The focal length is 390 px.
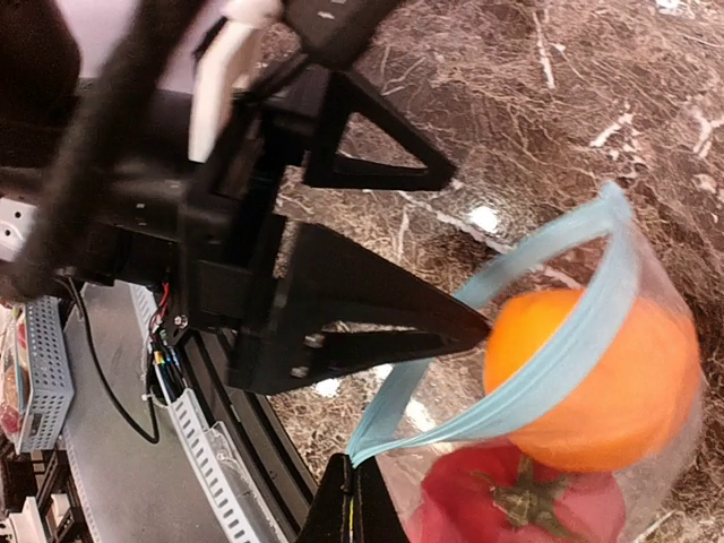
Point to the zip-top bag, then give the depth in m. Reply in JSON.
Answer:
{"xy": [662, 475], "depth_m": 0.144}

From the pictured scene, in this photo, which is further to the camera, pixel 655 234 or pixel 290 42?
pixel 290 42

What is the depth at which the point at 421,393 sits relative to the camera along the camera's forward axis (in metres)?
0.233

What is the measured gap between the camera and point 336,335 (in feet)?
0.415

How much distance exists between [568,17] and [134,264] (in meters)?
0.454

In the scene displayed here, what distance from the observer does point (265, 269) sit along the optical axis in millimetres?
105

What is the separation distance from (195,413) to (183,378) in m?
0.042

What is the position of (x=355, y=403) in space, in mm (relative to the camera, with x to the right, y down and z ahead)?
(3, 89, 255)

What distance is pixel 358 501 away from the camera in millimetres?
70

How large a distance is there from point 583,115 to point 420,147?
0.137 m

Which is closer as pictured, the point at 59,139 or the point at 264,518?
the point at 59,139

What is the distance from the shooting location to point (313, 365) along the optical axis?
124 millimetres

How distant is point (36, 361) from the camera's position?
1.592 ft

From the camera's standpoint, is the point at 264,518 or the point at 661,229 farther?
the point at 264,518

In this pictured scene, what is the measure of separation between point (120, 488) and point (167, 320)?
0.848ft

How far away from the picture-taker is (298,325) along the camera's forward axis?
103mm

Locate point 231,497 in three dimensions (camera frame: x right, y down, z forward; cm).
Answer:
(-10.7, 19.9, 29.3)

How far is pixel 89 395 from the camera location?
48.1 cm
